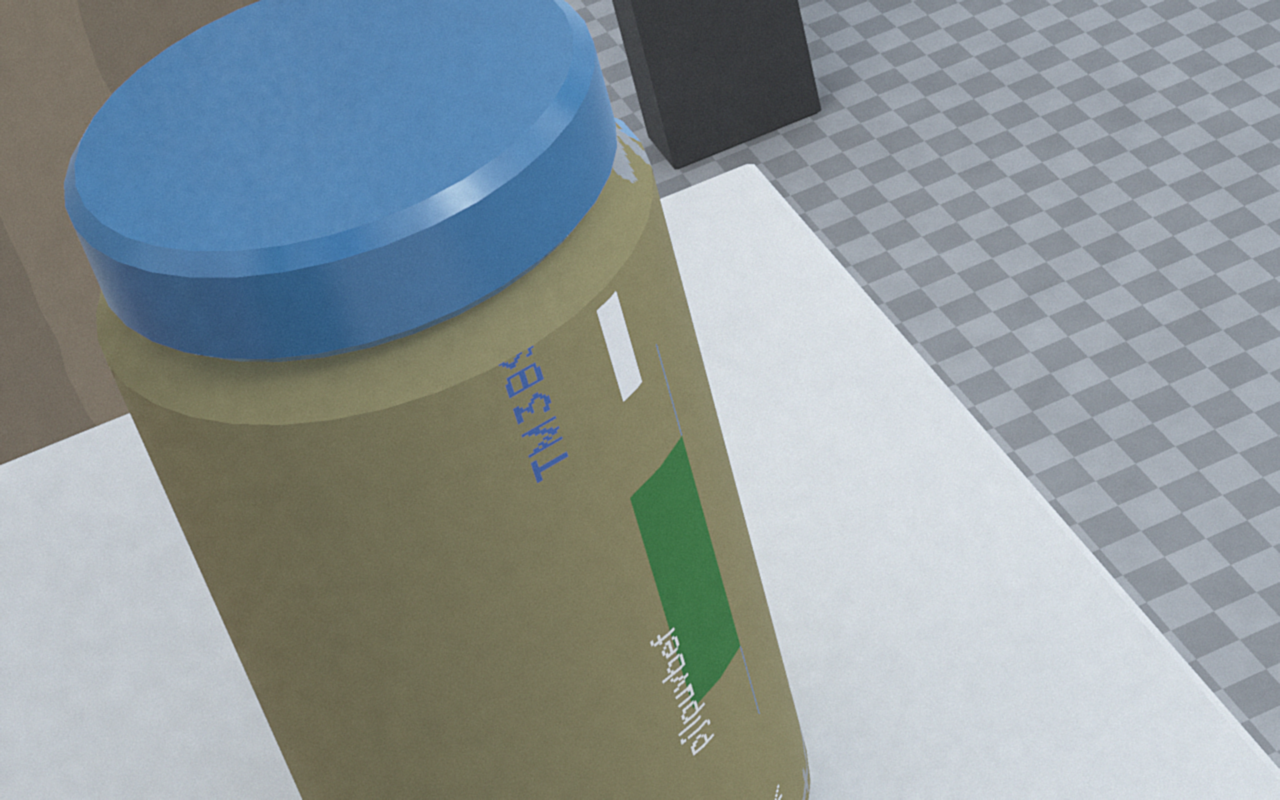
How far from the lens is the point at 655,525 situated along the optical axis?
0.982 ft

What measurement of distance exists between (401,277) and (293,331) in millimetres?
13

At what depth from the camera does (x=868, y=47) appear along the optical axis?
91.64 inches

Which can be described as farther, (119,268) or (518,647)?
(518,647)

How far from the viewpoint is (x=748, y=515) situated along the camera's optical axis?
0.41 metres

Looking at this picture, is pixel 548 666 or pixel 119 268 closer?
pixel 119 268

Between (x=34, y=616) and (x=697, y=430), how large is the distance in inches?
6.76

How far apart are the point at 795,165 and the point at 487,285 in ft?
6.37

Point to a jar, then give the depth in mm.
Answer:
[434, 406], 273 mm

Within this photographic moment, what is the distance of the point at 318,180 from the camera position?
0.27m

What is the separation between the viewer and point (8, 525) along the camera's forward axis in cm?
45.5

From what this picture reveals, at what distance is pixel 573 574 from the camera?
0.29m

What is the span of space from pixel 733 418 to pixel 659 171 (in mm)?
1821

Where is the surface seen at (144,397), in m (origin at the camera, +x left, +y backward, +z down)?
(0.056, -0.284, 0.000)

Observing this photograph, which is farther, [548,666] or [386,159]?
[548,666]

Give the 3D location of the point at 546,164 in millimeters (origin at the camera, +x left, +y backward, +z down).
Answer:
(10, -272, -25)

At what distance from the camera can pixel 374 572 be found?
28.7cm

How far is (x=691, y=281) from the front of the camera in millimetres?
467
